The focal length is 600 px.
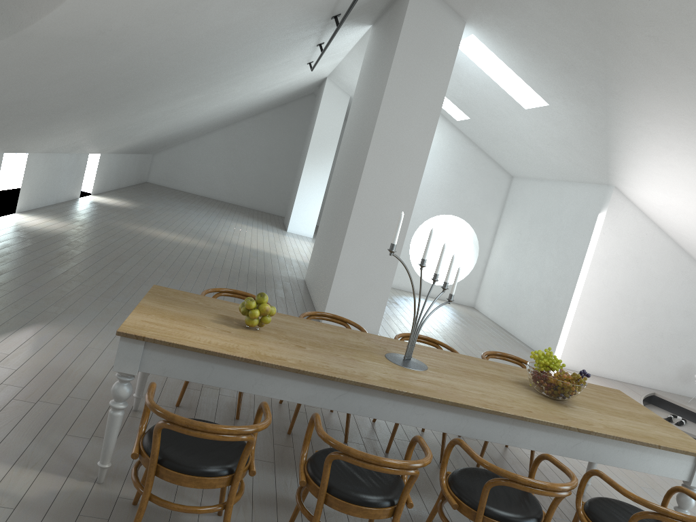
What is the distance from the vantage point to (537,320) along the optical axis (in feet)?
30.4

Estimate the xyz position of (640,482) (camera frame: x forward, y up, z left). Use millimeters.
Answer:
(4912, -1957, -2386)

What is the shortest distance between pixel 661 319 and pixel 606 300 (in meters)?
0.92

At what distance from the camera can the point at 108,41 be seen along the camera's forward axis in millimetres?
4663

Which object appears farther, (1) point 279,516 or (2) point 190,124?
(2) point 190,124

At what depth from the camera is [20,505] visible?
2.65 m

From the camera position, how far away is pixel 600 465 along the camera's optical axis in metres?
5.05

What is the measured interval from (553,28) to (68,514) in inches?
215

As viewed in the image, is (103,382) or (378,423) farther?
(378,423)

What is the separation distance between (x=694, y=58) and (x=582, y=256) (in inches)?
167

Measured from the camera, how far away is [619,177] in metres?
7.78

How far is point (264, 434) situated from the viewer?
3957mm

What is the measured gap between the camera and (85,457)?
10.3 feet

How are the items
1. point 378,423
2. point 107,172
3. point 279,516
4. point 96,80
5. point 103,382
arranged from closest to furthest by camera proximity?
point 279,516 < point 103,382 < point 378,423 < point 96,80 < point 107,172

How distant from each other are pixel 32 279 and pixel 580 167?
7.00 meters

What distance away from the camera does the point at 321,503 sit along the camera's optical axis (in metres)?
2.54

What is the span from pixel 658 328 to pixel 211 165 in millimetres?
14420

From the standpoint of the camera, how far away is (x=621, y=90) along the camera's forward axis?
230 inches

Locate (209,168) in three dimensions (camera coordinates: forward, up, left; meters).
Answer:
(19.38, 2.40, 4.47)

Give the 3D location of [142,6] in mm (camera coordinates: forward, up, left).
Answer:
(4131, 1621, 1410)

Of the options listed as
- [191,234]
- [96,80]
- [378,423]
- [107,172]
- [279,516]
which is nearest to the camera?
[279,516]

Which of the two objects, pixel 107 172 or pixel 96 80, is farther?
pixel 107 172

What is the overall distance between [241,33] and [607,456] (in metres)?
5.12
